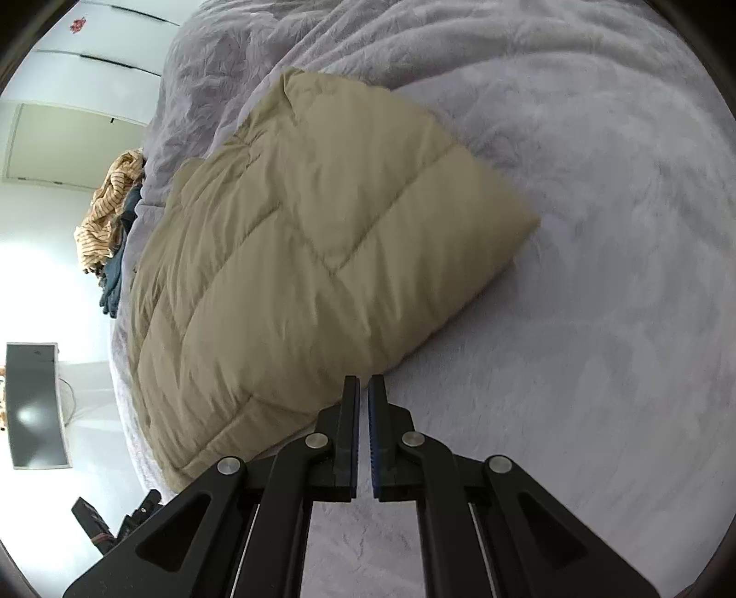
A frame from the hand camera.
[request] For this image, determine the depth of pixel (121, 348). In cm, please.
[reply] 50.2 cm
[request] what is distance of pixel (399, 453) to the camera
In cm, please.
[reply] 7.4 cm
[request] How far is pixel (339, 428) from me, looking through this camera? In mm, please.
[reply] 84 mm
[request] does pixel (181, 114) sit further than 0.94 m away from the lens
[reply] No
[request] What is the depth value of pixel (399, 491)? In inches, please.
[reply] 2.5 in
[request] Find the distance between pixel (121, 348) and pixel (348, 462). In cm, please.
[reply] 72.7 cm
